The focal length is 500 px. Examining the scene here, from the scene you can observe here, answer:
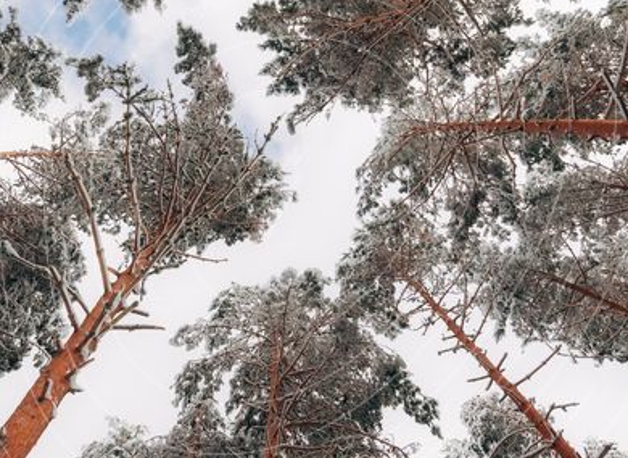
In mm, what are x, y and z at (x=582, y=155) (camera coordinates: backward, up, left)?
(-6925, 971, -3548)

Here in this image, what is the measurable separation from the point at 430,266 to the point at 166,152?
5946 mm

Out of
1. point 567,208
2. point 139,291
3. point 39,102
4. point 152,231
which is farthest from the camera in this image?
point 39,102

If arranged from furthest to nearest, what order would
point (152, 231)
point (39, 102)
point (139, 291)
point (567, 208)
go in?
1. point (39, 102)
2. point (567, 208)
3. point (152, 231)
4. point (139, 291)

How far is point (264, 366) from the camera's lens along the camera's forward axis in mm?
8408

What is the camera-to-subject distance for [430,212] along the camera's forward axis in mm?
8367

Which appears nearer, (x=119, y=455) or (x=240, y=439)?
(x=240, y=439)

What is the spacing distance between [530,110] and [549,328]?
4.22 meters

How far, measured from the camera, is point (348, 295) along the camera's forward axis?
354 inches

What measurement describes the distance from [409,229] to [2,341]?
7269 mm

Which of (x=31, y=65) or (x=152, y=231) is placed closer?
(x=152, y=231)

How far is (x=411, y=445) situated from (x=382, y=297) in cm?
267

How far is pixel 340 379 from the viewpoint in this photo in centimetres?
854

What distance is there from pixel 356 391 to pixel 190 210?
212 inches

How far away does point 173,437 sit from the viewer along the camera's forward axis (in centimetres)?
865

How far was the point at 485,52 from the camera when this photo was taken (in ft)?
19.1

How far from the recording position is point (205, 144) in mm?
7460

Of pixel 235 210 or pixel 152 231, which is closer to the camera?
pixel 152 231

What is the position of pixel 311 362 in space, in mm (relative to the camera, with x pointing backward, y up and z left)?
(-8719, -2345, 87)

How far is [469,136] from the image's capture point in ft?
17.1

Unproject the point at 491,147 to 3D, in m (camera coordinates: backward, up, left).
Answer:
(-7.93, 1.25, -2.72)

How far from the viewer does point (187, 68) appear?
334 inches

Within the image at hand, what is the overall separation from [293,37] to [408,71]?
76.9 inches
